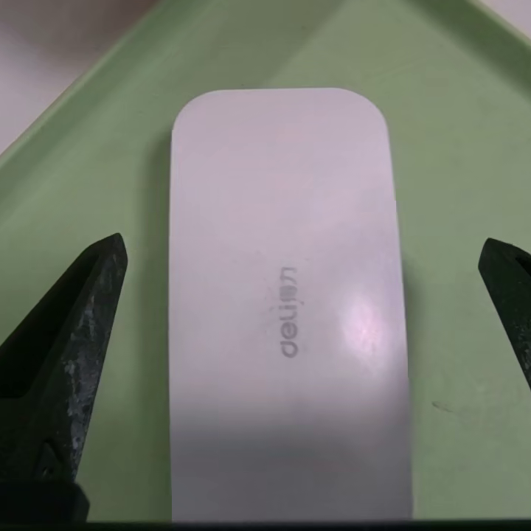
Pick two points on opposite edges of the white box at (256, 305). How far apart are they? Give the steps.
True size ≈ 6.0 cm
Edges: (169, 307), (404, 303)
Apparent size = √((404 - 169)² + (307 - 303)²) = 235 px
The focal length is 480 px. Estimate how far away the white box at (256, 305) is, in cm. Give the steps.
Depth = focal length · true size / apparent size = 480 · 6.0 / 235 = 12.3 cm
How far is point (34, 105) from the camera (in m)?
0.16
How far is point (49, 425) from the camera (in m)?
0.08
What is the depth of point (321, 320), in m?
0.12
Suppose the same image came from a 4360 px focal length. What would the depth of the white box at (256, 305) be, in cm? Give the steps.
Depth = focal length · true size / apparent size = 4360 · 6.0 / 235 = 111.3 cm
